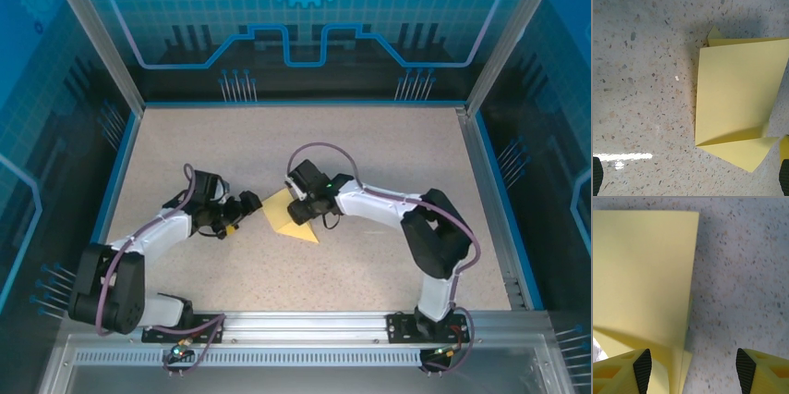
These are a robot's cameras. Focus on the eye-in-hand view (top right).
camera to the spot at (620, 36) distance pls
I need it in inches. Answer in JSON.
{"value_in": 4.4}
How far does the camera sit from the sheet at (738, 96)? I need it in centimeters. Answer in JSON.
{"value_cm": 17.7}
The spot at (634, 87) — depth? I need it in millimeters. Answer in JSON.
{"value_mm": 128}
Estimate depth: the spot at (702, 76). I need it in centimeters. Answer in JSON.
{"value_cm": 15.0}
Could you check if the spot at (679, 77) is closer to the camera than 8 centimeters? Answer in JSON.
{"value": false}
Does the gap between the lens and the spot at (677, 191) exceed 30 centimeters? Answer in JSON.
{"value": false}
